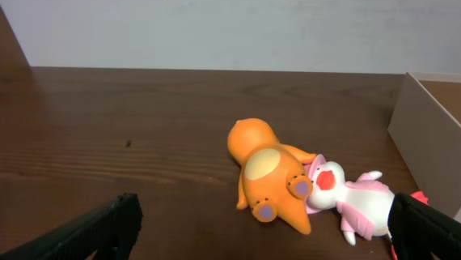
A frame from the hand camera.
fingers to the orange toy forward along the gripper's pointing direction: 11.9 centimetres
L/R offset from the gripper to the orange toy: right: 1.4 centimetres
